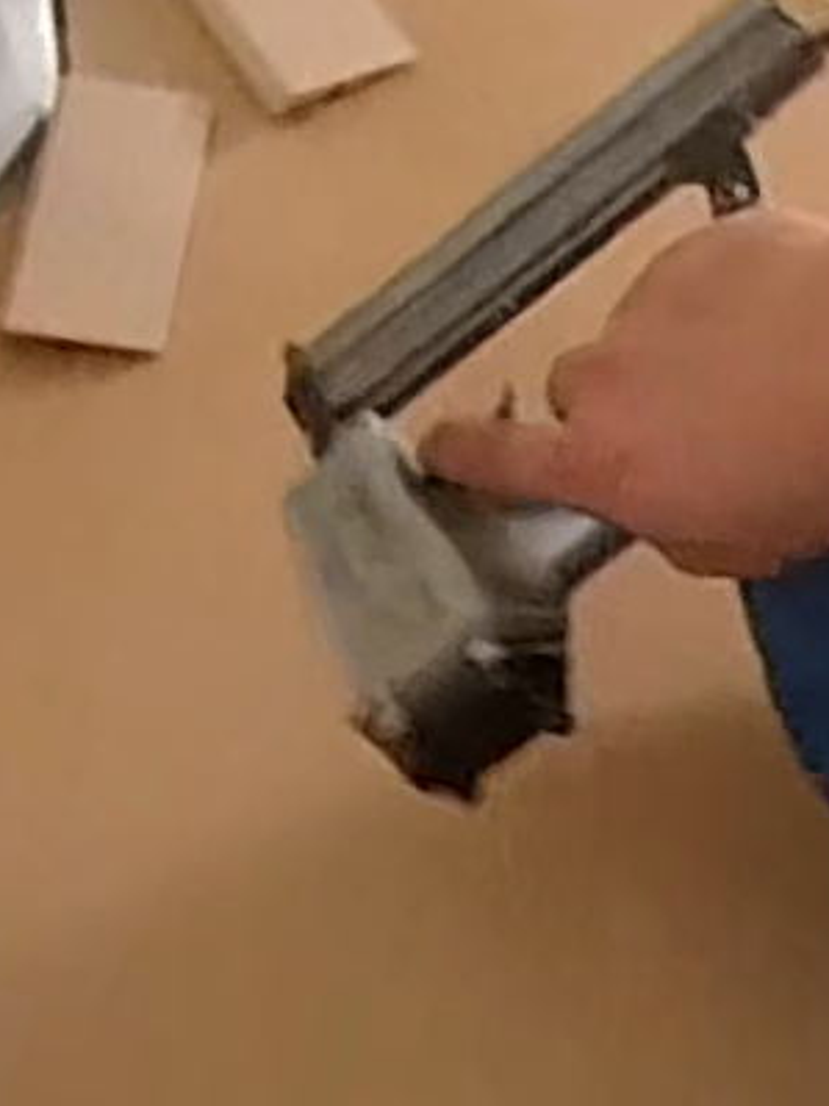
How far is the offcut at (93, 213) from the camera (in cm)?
79.7
